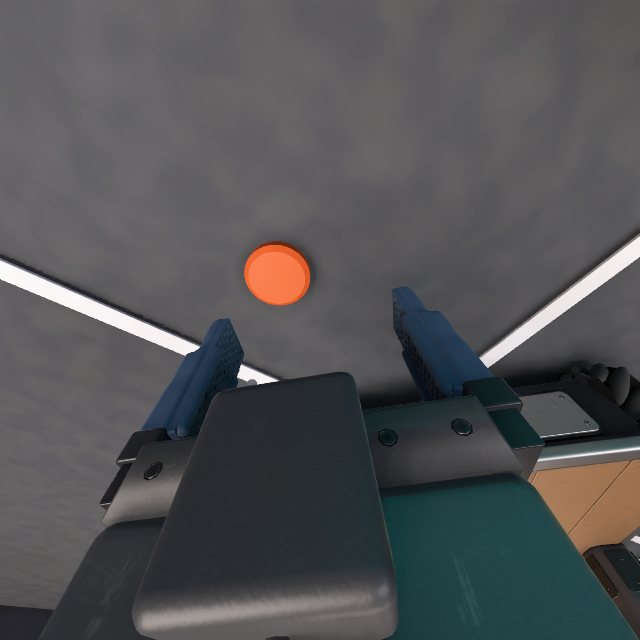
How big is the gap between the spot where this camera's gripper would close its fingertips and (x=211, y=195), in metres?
0.179

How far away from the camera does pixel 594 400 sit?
0.310 metres

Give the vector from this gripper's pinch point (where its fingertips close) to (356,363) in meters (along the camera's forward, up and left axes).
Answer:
(0.212, -0.060, -0.055)

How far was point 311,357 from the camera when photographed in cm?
36.2

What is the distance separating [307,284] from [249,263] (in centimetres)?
6.4

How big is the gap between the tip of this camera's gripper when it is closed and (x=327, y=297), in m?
0.156

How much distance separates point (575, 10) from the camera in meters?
0.187

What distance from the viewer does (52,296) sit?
0.959ft

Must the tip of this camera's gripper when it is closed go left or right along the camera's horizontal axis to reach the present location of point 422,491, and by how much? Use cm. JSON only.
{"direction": "right", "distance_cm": 2.5}

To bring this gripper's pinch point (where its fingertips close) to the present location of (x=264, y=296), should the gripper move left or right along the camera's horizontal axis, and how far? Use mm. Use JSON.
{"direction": "left", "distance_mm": 57}

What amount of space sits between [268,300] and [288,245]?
6.4 centimetres

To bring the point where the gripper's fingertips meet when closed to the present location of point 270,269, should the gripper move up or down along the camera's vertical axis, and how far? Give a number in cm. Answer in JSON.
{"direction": "up", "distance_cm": 5.4}

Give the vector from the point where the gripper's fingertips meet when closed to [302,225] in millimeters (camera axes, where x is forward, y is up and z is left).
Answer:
(107, 97, 14)

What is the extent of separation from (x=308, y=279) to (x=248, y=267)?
6.3 centimetres

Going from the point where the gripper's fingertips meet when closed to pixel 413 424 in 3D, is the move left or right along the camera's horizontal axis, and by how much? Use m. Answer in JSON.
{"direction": "right", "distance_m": 0.027}

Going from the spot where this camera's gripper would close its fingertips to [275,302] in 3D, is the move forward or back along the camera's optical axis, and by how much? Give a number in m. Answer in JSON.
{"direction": "forward", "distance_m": 0.134}

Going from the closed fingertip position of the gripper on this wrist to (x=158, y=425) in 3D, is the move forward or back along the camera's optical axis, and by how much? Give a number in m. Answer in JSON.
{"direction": "back", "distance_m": 0.065}

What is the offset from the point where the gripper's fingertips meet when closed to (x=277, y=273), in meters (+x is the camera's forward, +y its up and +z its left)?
(0.115, 0.050, 0.040)

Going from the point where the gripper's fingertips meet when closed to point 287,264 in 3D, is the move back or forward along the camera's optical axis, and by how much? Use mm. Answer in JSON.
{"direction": "forward", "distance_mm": 110}

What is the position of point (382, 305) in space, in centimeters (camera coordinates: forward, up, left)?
(31.9, 1.8, -7.6)
